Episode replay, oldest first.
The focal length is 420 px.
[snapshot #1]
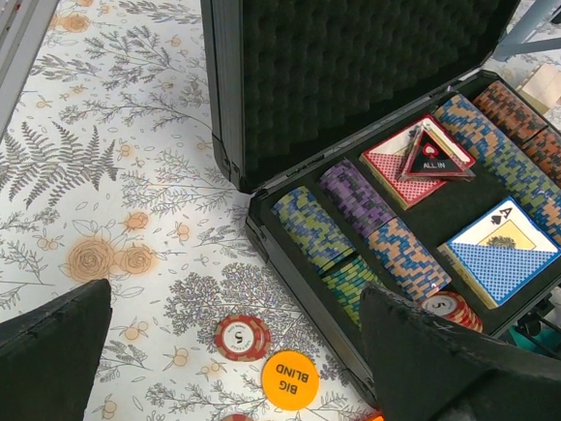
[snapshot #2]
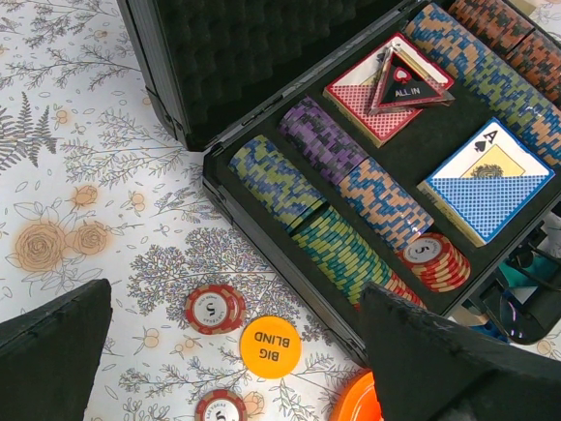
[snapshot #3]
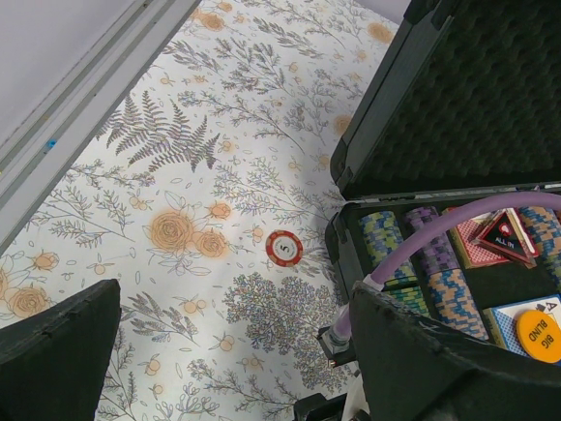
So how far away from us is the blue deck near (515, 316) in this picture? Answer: 39.2 cm.
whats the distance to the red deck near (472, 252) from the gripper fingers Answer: 35.8 cm.
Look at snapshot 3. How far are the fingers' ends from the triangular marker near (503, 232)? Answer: 39.2 cm.
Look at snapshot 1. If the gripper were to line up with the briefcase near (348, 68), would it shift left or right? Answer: Right.
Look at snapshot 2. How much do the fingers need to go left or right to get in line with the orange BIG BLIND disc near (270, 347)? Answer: Right: 2.8 cm.
